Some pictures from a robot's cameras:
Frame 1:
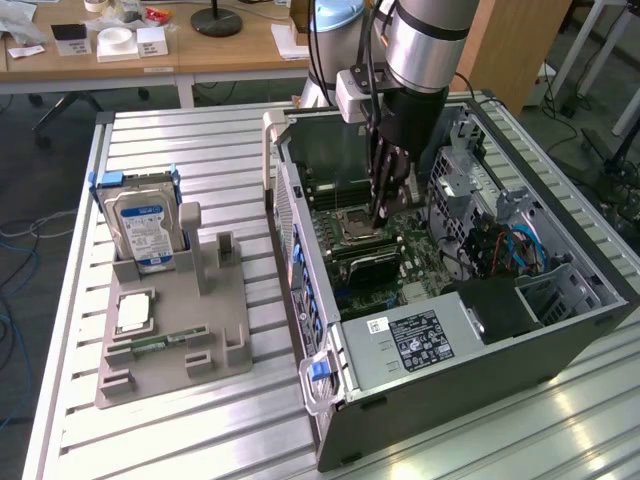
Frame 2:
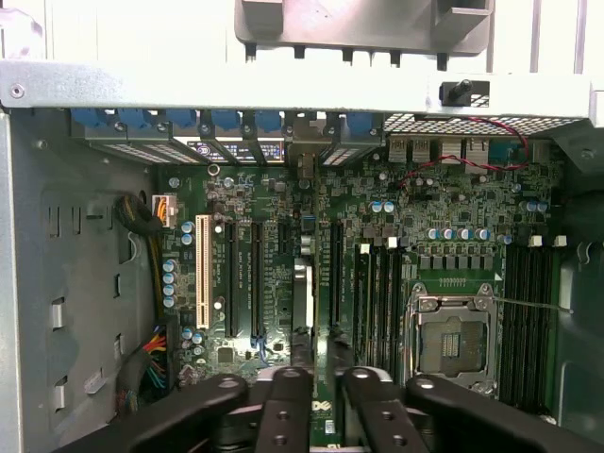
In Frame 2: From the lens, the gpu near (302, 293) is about 23 centimetres away.
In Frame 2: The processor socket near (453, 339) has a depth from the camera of 30 centimetres.
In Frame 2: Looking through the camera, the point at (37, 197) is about 16 centimetres away.
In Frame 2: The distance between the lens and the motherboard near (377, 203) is 29 centimetres.
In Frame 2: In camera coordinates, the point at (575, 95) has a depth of 14 centimetres.
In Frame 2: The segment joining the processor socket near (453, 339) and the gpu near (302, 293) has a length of 15 centimetres.
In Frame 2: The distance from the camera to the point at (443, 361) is 30 centimetres.
